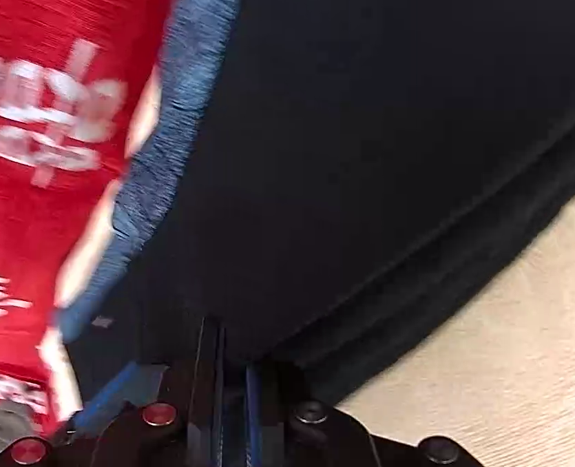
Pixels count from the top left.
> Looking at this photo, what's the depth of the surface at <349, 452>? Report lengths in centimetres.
6.9
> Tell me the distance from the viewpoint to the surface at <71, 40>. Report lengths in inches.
7.9
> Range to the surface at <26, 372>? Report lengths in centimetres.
81.4
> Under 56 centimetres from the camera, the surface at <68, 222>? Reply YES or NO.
YES
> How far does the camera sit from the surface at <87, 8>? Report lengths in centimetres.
18.6
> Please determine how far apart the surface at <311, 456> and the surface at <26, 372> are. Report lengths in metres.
0.997
